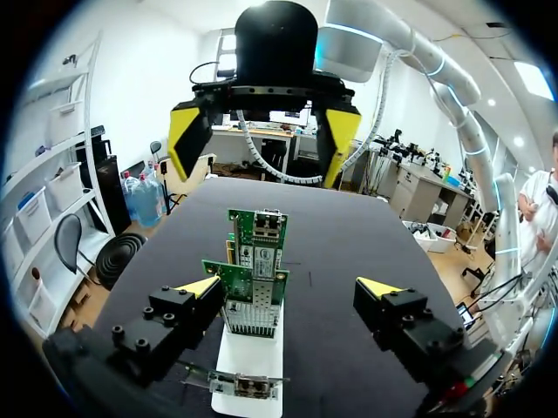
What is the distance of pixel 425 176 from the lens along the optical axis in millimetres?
1526

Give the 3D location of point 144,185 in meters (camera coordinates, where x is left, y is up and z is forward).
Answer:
(1.293, 0.244, 1.272)

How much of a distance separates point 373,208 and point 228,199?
474 millimetres

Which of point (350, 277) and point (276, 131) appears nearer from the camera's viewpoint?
point (350, 277)

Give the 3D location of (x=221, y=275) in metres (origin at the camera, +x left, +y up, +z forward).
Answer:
(0.051, -0.049, 0.130)

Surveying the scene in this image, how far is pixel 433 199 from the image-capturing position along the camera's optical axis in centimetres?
156.9

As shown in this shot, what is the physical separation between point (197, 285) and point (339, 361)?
0.701ft

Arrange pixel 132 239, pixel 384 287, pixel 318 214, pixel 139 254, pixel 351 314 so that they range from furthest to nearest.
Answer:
pixel 132 239 > pixel 318 214 > pixel 139 254 > pixel 351 314 > pixel 384 287

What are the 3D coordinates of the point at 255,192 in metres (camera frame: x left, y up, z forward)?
(0.099, 0.066, 0.568)

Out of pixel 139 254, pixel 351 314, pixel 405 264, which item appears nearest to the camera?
pixel 351 314

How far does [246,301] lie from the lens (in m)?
0.144

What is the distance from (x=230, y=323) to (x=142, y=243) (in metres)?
0.680

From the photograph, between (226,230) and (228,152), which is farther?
(228,152)

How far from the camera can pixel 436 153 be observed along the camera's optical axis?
6.752ft

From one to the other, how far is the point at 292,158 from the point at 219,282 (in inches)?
99.42

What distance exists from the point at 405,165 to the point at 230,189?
1944 millimetres

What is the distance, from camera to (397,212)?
182.5cm

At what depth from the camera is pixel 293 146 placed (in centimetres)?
243.3

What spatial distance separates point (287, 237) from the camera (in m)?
0.398

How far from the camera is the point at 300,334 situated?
21.3 cm

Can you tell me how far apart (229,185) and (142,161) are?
2.115 m

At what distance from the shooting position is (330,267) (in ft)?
1.098

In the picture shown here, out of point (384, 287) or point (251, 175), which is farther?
point (251, 175)
